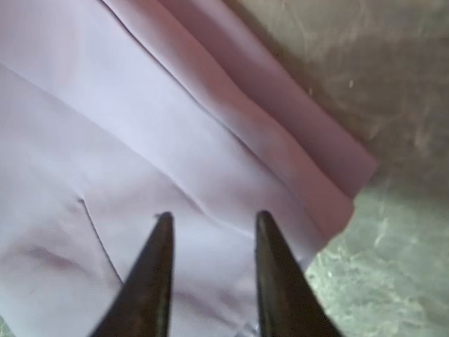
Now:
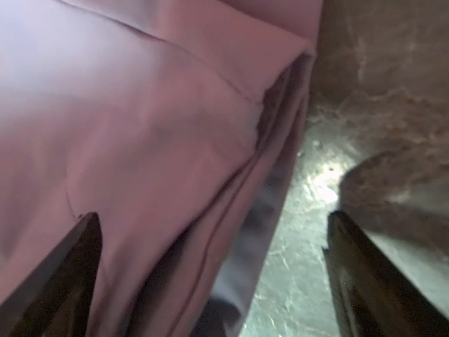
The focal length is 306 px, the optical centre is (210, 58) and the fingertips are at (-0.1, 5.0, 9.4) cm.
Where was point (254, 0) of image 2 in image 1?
[326, 158]
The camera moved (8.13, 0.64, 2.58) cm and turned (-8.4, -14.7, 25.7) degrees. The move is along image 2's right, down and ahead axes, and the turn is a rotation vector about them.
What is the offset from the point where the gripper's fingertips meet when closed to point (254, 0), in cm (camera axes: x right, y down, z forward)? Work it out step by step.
In image 1: (326, 158)
Lens distortion: small
With the camera's turn undone = (326, 158) rotated by (8.4, 14.7, -25.7) degrees = (449, 37)
Parallax in x = 449 - 254 = 195 px
Pixels from centre = 449 - 210 = 239 px
Depth = (focal length · move right - pixels from centre · move ahead) / parallax = (306 · 8.13 - 239 · 2.58) / 195 = (2487.78 - 616.62) / 195 = 1871.16 / 195 = 9.6 cm
Right of the camera = (x - centre x) · depth / focal length = (254 - 210) · 9.6 / 306 = 1.4 cm
Down from the camera = (y - centre y) · depth / focal length = (0 - 58) · 9.6 / 306 = -1.8 cm
Offset = (right, down, depth) - fingertips = (1.4, -1.8, 9.6) - (-0.1, 5.0, 9.4) = (1.5, -6.8, 0.2) cm
Between the fingers? no
